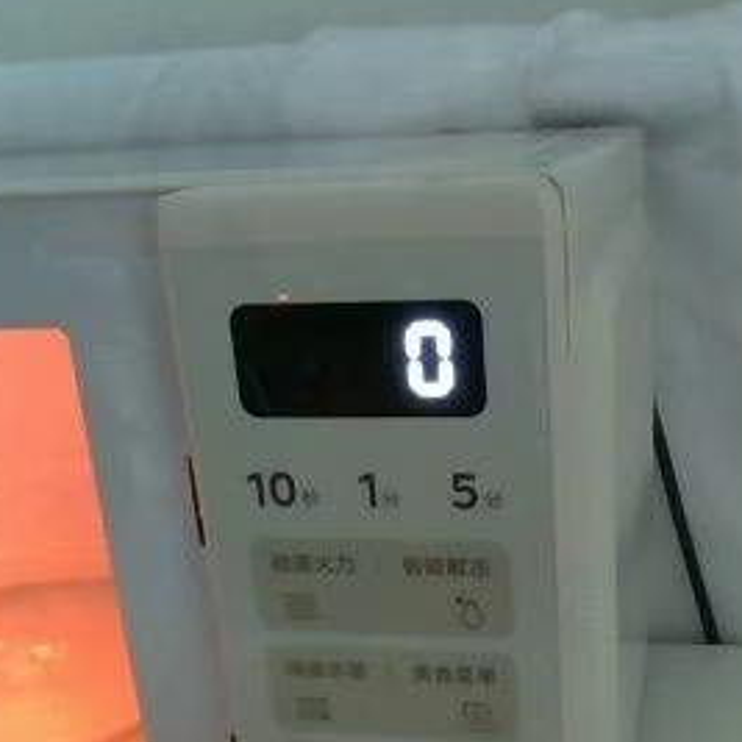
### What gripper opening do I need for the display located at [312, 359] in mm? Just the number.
23

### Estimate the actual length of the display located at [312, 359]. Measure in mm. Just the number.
51

